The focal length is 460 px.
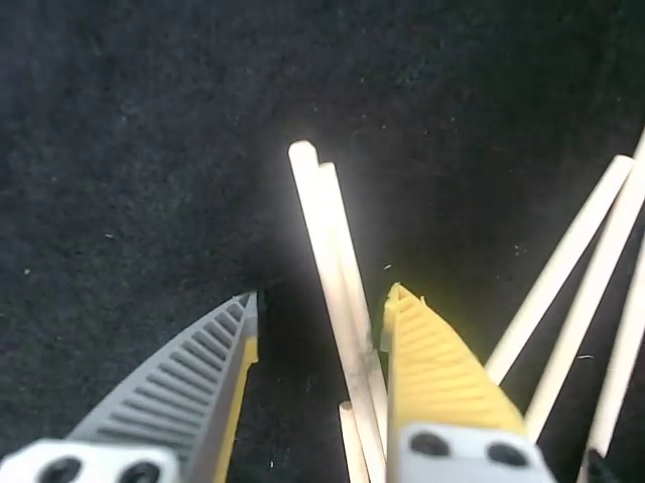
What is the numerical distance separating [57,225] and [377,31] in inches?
3.36

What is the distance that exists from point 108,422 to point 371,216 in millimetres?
71

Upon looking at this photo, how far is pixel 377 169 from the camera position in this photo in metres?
0.11

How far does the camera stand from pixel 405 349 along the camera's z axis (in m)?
0.10

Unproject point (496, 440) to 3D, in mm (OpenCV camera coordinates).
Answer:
(31, 34, 76)

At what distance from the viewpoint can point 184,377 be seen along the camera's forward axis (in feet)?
0.30

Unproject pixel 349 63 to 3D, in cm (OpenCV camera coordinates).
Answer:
(0.8, -3.8, 10.1)

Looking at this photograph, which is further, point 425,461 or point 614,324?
point 614,324

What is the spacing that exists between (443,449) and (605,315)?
84mm

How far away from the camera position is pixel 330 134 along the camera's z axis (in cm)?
10.6

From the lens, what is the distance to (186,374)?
0.09 m

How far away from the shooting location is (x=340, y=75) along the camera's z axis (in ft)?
0.34

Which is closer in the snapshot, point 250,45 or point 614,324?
point 250,45

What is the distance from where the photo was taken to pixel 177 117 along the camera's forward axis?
0.10 metres

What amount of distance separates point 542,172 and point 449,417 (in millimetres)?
66

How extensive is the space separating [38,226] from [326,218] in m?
0.07

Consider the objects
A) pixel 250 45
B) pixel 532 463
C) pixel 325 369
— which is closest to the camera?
pixel 532 463

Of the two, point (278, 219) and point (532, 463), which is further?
point (278, 219)

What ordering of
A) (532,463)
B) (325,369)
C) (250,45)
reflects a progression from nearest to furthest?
(532,463), (250,45), (325,369)

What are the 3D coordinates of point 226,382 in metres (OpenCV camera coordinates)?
(-0.017, 0.030, 0.092)

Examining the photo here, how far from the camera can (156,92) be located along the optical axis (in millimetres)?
100

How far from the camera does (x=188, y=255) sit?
0.370 ft
